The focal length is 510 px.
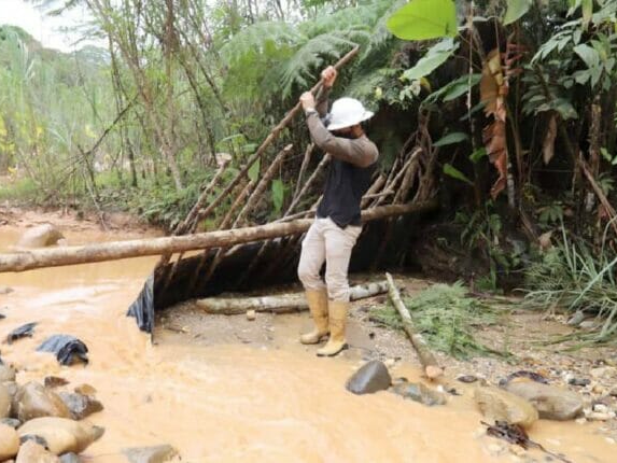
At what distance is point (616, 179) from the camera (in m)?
4.43

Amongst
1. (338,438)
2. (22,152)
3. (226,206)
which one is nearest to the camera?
(338,438)

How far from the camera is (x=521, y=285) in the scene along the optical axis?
4.52 meters

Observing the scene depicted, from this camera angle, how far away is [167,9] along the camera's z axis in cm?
618

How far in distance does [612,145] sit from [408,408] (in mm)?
2918

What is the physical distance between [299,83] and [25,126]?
5.95m

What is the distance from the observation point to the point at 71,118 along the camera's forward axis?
366 inches

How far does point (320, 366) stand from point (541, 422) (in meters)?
1.25

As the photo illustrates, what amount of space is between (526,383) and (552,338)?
33.6 inches

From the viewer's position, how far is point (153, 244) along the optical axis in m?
3.28

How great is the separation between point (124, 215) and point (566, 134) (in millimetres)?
6041

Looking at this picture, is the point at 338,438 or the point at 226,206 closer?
the point at 338,438

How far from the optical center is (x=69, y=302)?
429cm

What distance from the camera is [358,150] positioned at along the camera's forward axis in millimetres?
3209

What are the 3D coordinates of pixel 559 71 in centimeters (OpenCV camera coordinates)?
(203, -130, 428)

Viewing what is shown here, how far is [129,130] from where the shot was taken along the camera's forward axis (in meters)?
8.26

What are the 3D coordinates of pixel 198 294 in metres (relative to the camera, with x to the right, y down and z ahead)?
(-0.96, 0.55, 4.38)

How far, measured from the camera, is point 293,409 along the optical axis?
103 inches

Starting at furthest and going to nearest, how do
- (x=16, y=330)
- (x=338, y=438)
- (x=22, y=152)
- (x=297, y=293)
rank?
(x=22, y=152) → (x=297, y=293) → (x=16, y=330) → (x=338, y=438)

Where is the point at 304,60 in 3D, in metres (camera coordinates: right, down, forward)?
(-0.05, -1.60, 4.79)

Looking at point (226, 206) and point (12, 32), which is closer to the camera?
point (226, 206)

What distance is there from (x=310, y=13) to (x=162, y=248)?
563 cm

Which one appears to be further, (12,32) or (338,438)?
(12,32)
